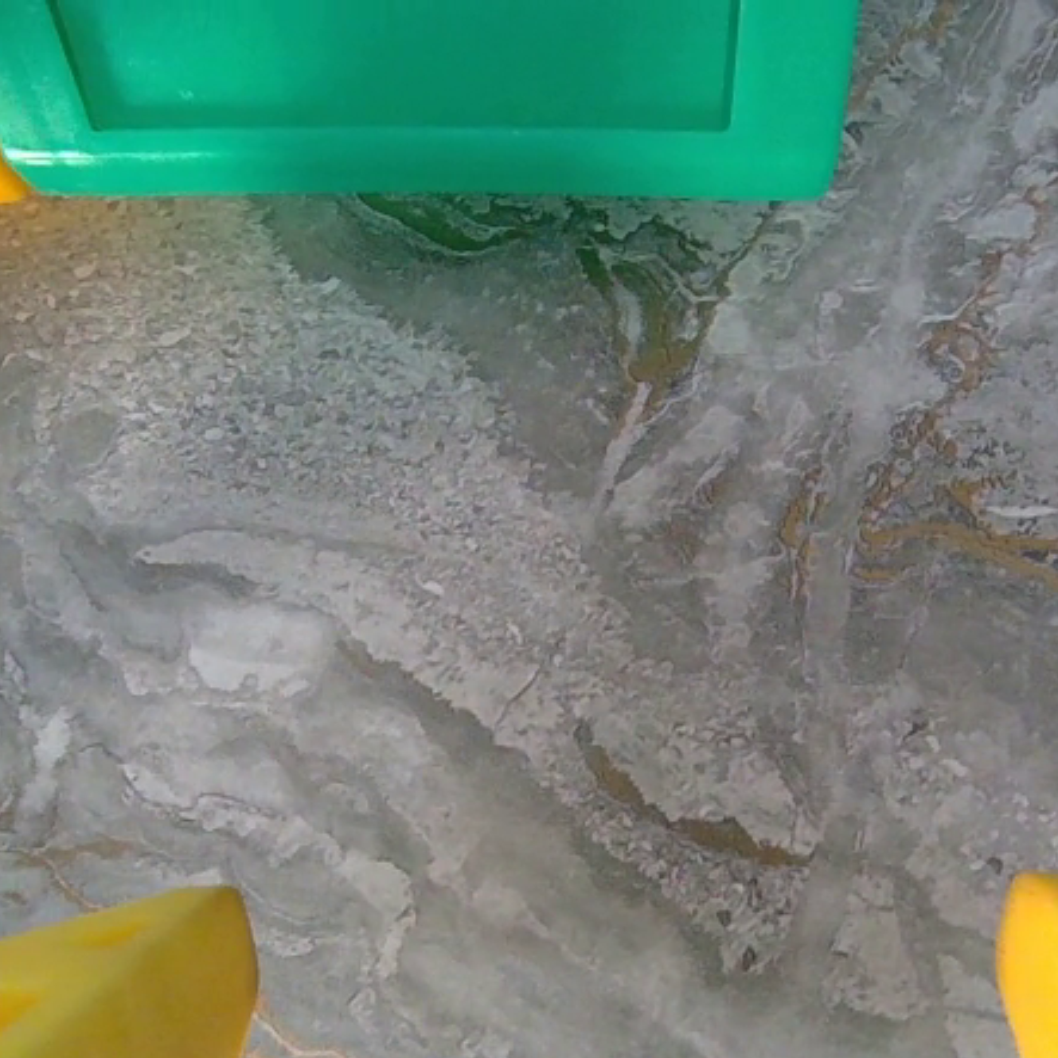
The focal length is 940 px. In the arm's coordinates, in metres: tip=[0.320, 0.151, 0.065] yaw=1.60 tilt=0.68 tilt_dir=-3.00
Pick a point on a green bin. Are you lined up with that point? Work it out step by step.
Green bin: at (402, 163)
Going straight down, the gripper lands at: (657, 883)
Gap right in the image ≈ -0.031 m
Gap up in the image ≈ 0.102 m
Image right, in the arm's axes = (cos(yaw), sin(yaw)) = (cos(1.60), sin(1.60)) = (-0.029, 1.000)
Image up, in the arm's axes = (-sin(yaw), cos(yaw)) = (-1.000, -0.029)
Move = gap right · image right + gap up · image up = -0.031 · (-0.029, 1.000) + 0.102 · (-1.000, -0.029) = (-0.101, -0.034) m
Target = tip + move = (0.320, 0.151) + (-0.101, -0.034) = (0.219, 0.117) m
Distance to move = √((-0.101)² + (-0.034)²) = 0.107 m
Lined up (within 0.02 m)? 0.107 ≥ 0.02, so no
